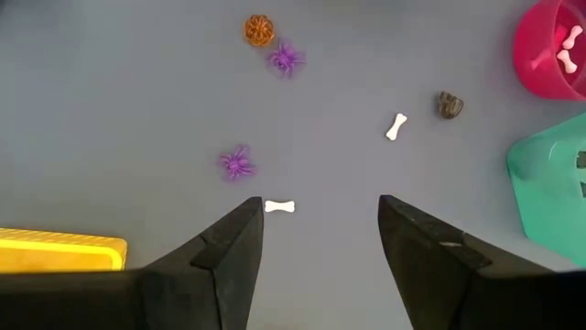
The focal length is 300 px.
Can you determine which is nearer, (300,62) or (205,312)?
(205,312)

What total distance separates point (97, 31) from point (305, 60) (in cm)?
15.8

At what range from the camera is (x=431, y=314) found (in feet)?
0.240

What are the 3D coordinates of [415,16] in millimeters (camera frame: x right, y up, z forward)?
(111, 133, 266)

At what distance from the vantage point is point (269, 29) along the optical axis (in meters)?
0.235

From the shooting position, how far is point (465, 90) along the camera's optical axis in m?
0.282

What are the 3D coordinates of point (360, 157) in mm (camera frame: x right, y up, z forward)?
(61, 6, 265)

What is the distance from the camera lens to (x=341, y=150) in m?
0.261

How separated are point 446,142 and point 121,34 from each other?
0.959 feet

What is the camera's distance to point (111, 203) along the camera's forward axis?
22.6 cm

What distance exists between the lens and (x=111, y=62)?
21.9 cm

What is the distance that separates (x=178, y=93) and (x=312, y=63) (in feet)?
0.368

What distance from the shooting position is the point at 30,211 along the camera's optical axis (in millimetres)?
216

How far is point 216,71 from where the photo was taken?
235 millimetres

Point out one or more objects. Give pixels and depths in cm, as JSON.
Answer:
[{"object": "small white plastic bone", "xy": [278, 206], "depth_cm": 25.0}]

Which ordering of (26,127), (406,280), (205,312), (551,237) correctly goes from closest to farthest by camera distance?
(205,312) < (406,280) < (26,127) < (551,237)

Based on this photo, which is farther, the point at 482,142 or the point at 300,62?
the point at 482,142

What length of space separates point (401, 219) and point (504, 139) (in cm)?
28.1
